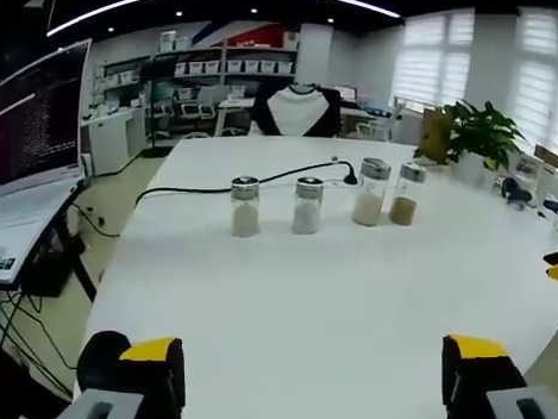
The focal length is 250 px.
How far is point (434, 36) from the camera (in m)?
2.577
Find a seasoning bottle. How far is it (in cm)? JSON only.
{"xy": [374, 170], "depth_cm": 43.0}
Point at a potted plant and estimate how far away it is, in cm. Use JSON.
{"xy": [482, 135], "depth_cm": 80.9}
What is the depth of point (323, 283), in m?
0.336
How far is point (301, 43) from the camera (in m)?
4.092
